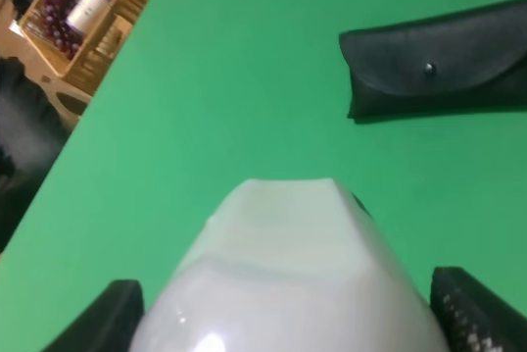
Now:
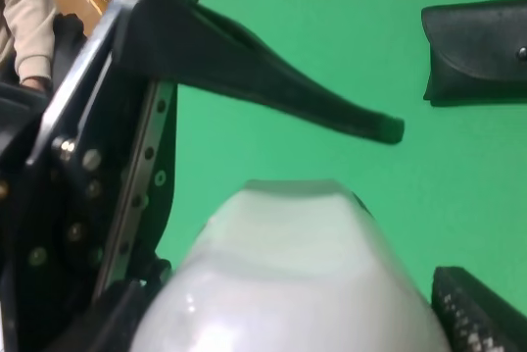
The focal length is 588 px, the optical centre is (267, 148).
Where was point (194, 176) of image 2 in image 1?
[137, 208]
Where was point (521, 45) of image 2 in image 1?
[427, 62]
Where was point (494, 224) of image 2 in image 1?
[415, 228]
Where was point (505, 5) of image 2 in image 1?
[411, 27]
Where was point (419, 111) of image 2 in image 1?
[344, 128]
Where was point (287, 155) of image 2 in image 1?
[226, 179]
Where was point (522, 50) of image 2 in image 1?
[428, 67]
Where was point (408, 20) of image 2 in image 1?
[331, 45]
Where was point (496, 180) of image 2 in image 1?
[414, 188]
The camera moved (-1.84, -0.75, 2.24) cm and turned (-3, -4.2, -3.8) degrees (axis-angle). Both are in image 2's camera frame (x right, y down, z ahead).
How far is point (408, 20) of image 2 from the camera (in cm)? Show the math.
Match in image 1: (331, 45)
Lens distortion: small
Without the rotation = (331, 45) rotated by (3, 4.2, 3.8) degrees = (384, 18)
Shift in x = 384 - 408 = -24 px
Pixels from centre = 384 - 267 = 117 px
Depth = (focal length * move right - pixels from centre * move ahead) / shift = (588 * (-1.84) - 117 * 2.24) / (-24) = (-1081.92 - 262.08) / (-24) = -1344 / (-24) = 56.0 cm
